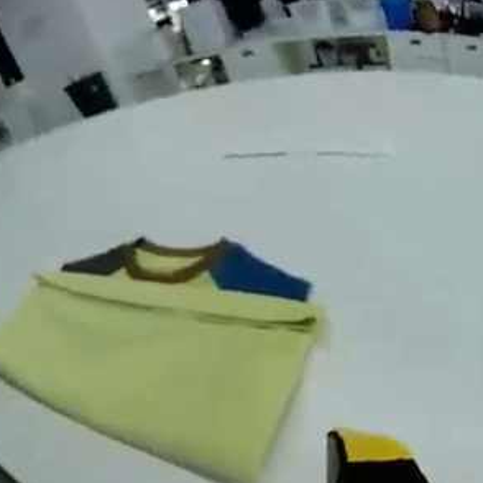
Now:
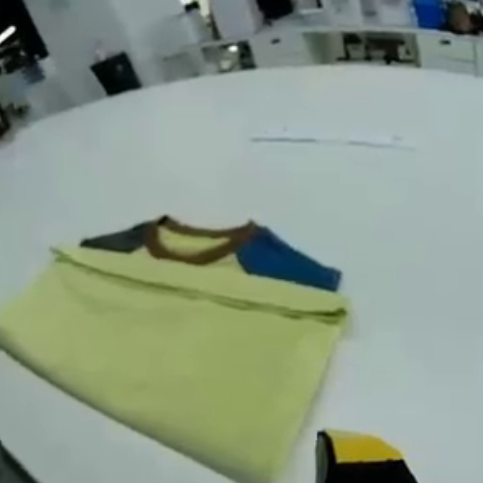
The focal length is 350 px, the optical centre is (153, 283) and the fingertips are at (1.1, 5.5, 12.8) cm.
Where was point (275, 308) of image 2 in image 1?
[248, 320]
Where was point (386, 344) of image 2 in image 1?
[359, 348]
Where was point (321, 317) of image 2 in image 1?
[292, 327]
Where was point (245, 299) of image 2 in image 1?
[219, 314]
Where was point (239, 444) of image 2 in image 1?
[221, 451]
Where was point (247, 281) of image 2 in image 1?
[221, 296]
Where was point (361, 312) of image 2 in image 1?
[333, 319]
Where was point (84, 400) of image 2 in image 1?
[73, 416]
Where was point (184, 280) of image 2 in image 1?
[161, 298]
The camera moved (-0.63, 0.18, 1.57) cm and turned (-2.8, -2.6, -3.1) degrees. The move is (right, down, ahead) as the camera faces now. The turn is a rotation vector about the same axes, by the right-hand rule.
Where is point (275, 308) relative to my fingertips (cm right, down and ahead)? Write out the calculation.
In image 1: (248, 320)
Lens distortion: too large to triangulate
Estimated depth ≈ 27.0 cm
Right of the camera ≈ 9.8 cm
Down from the camera ≈ 2.0 cm
From the fingertips = (right, down, depth) - fingertips = (9.8, 2.0, 27.0) - (1.1, 5.5, 12.8) = (8.7, -3.5, 14.2) cm
If I closed now, would that point be between the fingertips? no
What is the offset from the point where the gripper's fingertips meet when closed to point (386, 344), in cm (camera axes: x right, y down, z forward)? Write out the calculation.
In image 1: (359, 348)
Lens distortion: too large to triangulate
Estimated depth ≈ 21.5 cm
Right of the camera ≈ 17.4 cm
Down from the camera ≈ 4.5 cm
From the fingertips = (right, down, depth) - fingertips = (17.4, 4.5, 21.5) - (1.1, 5.5, 12.8) = (16.3, -1.0, 8.7) cm
If I closed now, would that point be between the fingertips? no
